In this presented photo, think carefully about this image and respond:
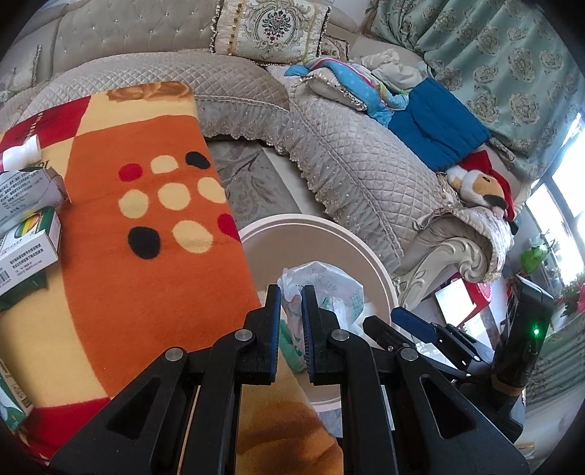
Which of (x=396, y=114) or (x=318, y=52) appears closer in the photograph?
(x=396, y=114)

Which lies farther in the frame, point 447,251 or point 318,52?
point 318,52

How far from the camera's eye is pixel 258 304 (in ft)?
0.555

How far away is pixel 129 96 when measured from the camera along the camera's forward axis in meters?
0.265

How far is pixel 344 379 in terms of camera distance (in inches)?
2.45

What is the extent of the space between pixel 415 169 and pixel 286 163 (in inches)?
24.36

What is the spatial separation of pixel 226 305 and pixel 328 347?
4.02 inches

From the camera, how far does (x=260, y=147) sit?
1.104m

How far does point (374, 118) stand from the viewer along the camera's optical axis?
0.823 m

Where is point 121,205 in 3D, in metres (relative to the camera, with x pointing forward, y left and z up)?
(0.163, 0.154, 0.031)

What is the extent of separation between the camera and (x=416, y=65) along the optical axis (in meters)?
0.940

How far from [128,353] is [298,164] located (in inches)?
38.44

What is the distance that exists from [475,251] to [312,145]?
0.717 metres

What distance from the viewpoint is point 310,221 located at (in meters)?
0.327

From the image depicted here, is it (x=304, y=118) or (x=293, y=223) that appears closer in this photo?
(x=293, y=223)

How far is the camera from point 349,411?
0.151 feet

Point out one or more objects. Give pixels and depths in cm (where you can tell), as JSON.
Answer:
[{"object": "cream round bin", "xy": [311, 221], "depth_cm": 32.7}, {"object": "quilted beige sofa", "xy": [347, 164], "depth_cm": 72.4}, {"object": "plush toy", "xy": [479, 186], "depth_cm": 63.7}, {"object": "crumpled white-and-green plastic bag", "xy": [329, 285], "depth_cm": 14.0}, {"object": "small white bottle", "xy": [22, 151]}]

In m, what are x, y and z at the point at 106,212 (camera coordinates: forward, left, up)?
(0.154, 0.166, 0.024)
